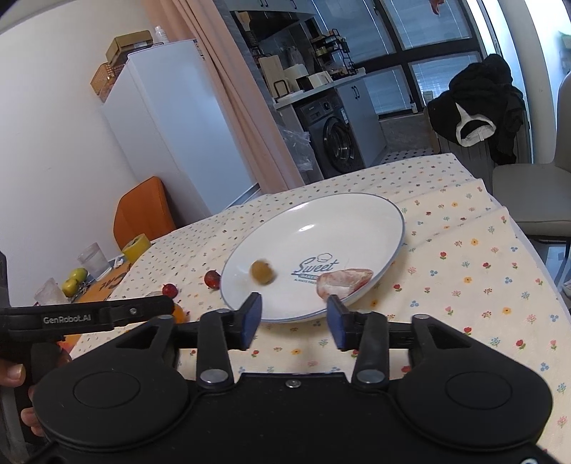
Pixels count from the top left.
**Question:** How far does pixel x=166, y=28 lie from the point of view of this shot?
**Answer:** 101cm

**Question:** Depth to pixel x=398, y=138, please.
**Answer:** 251cm

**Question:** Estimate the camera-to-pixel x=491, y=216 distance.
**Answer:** 22cm

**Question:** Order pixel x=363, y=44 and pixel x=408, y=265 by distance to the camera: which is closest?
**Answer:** pixel x=408, y=265

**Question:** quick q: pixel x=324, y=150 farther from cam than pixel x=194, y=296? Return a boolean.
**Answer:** true

